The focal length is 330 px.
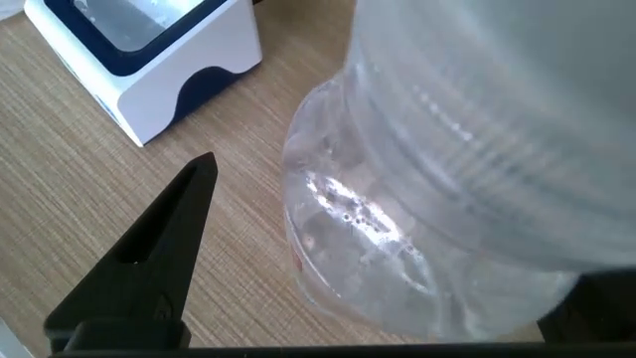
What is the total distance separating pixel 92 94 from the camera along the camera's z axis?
223mm

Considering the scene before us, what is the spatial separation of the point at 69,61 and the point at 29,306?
0.477 feet

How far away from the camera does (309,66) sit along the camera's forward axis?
254 mm

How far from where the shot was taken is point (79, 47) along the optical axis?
0.590 feet

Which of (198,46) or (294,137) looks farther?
(294,137)

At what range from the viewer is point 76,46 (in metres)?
0.181

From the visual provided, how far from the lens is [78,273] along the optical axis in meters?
0.191

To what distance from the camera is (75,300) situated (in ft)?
0.221

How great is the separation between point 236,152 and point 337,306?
0.395 ft

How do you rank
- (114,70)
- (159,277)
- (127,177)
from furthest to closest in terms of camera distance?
1. (127,177)
2. (114,70)
3. (159,277)

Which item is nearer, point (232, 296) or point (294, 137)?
point (232, 296)

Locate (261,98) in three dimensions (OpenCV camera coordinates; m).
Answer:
(-0.041, -0.059, 0.241)

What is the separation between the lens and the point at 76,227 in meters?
0.200

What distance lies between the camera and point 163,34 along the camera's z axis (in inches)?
7.13

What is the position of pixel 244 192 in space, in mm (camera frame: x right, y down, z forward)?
(-48, 9, 215)

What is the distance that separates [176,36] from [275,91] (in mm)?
80

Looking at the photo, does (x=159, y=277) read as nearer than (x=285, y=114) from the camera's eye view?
Yes

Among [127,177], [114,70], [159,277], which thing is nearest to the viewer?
[159,277]

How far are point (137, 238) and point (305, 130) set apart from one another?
16.2cm

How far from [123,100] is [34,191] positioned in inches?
3.75

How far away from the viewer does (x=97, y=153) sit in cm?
21.8

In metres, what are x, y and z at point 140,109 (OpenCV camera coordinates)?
(-0.102, -0.040, 0.188)

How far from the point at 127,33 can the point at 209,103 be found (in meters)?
0.067
